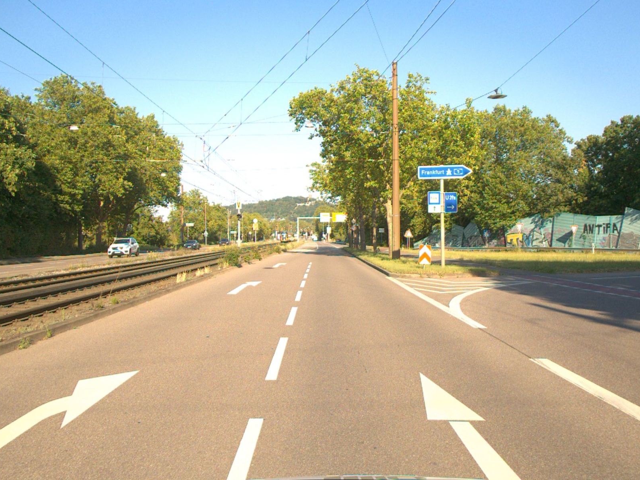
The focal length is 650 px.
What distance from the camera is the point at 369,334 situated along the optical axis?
1056cm

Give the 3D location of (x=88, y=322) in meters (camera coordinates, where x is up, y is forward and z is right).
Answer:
(-1.37, 11.50, -4.06)

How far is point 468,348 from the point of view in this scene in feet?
30.8

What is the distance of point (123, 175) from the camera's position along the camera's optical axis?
71.8 meters

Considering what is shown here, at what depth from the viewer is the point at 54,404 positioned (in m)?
6.03

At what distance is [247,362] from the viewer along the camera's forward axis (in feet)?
26.8

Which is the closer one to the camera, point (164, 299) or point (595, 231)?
point (164, 299)

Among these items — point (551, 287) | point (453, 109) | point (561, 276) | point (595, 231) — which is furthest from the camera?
point (595, 231)

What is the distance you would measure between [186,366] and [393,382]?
101 inches

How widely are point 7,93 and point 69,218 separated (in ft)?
46.7

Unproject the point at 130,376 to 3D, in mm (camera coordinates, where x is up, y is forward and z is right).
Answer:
(-1460, 7329, -2129)

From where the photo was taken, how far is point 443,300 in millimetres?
16761

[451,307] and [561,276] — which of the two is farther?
[561,276]

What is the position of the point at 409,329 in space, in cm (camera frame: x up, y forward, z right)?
(-148, 1116, 154)

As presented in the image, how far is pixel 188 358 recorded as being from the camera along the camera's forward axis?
334 inches

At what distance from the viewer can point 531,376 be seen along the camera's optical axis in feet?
24.6

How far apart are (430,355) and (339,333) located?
2.32 m

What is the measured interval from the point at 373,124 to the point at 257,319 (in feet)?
105

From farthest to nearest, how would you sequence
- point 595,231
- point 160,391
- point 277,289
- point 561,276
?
point 595,231 → point 561,276 → point 277,289 → point 160,391

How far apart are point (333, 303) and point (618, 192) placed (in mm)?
66449

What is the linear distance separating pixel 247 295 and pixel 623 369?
36.3 feet

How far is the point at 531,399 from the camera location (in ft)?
20.9

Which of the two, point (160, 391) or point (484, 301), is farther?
point (484, 301)
